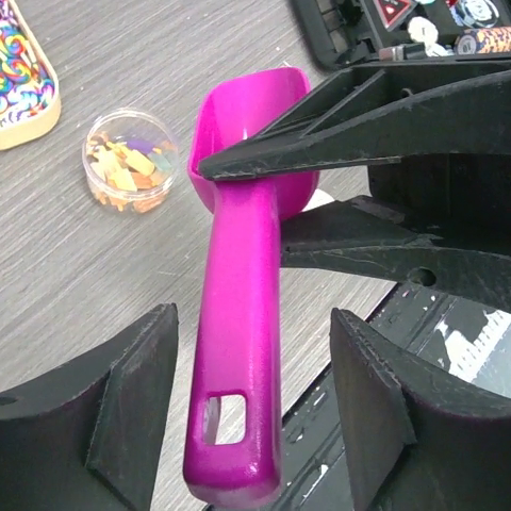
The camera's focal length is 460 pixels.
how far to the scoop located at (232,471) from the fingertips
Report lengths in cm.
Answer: approx 5.3 cm
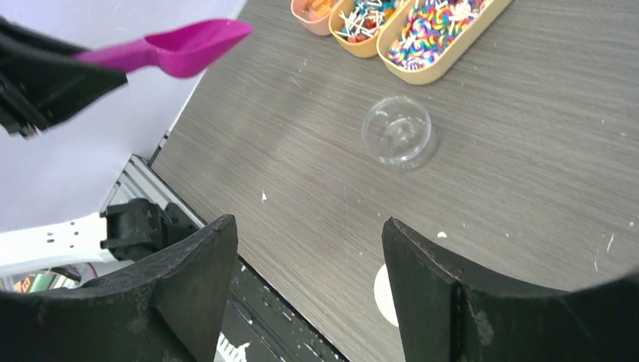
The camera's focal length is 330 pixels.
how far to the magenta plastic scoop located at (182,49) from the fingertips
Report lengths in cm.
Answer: approx 28.4 cm
